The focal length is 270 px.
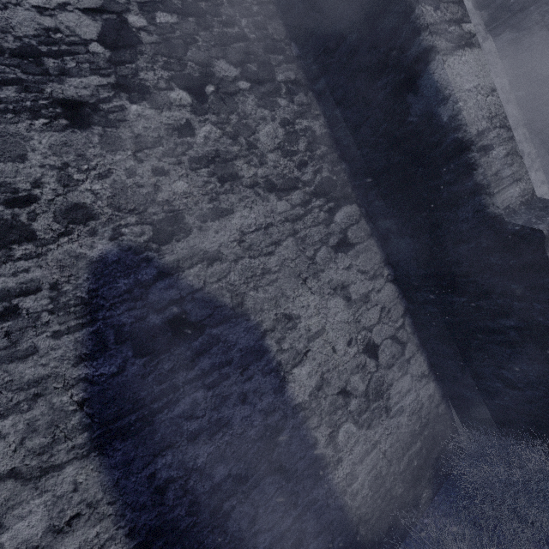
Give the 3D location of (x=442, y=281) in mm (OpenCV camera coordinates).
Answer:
(1542, 67, 2523)

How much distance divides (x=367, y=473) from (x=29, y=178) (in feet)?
11.2

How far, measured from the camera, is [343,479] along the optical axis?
7.67ft

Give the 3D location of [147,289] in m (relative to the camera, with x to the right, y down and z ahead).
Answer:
(-0.87, 0.10, 1.89)

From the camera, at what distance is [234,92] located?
2.39 meters

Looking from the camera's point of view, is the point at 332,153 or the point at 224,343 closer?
the point at 224,343

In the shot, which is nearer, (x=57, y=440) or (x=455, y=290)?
(x=57, y=440)

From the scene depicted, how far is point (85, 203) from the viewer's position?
1.80 meters

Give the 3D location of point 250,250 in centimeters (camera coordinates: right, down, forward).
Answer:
(-20, -20, 225)

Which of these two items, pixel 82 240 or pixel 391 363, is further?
pixel 391 363

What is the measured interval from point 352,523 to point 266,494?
2.94ft

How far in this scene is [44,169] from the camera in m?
1.73

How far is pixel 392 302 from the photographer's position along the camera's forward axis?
9.39 ft

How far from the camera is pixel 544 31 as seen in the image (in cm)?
441

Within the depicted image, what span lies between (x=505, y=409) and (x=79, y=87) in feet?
14.2

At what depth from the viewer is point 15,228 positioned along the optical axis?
5.33 feet

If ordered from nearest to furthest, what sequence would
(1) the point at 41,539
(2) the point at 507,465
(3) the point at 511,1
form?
1. (1) the point at 41,539
2. (2) the point at 507,465
3. (3) the point at 511,1

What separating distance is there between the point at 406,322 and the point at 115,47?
3.48m

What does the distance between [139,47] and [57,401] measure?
8.27 feet

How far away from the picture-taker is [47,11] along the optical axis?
1854 millimetres

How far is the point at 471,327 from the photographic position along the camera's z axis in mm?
2475

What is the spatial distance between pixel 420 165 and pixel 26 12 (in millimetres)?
2984

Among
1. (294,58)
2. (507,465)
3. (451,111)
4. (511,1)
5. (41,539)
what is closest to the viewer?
(41,539)
